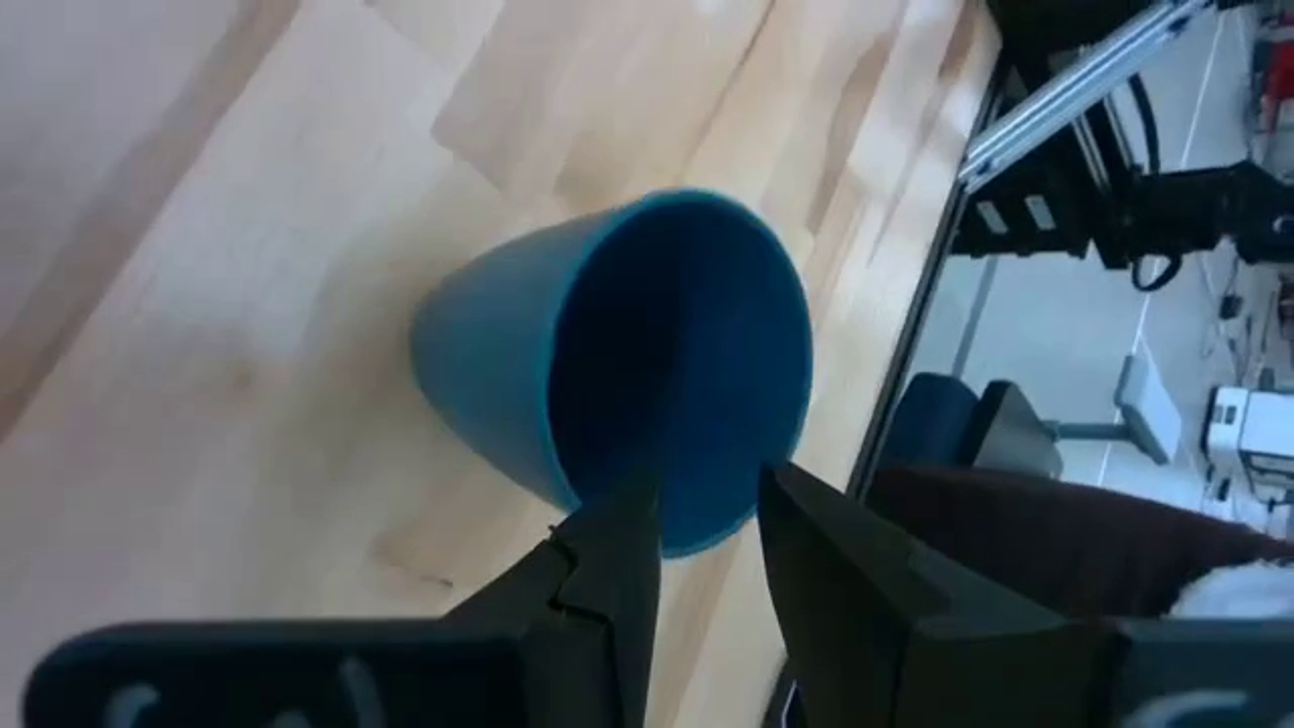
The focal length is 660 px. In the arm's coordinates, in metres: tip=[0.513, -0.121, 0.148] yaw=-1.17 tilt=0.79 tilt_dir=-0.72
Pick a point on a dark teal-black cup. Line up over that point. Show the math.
Dark teal-black cup: at (609, 385)
Going straight down, the gripper lands at: (414, 424)
Error right in the picture ≈ 0.043 m
Error up in the picture ≈ 0.012 m
Picture right, in the arm's axes = (cos(yaw), sin(yaw)) = (cos(-1.17), sin(-1.17)) = (0.390, -0.921)
Picture up, in the arm's axes = (-sin(yaw), cos(yaw)) = (0.921, 0.390)
Move = error right × picture right + error up × picture up = 0.043 × (0.390, -0.921) + 0.012 × (0.921, 0.390) = (0.028, -0.035) m
Target = tip + move = (0.513, -0.121) + (0.028, -0.035) = (0.541, -0.156) m
Distance to move = √(0.028² + (-0.035)²) = 0.045 m
Lined up to begin with (within 0.02 m)? 0.045 ≥ 0.02, so no
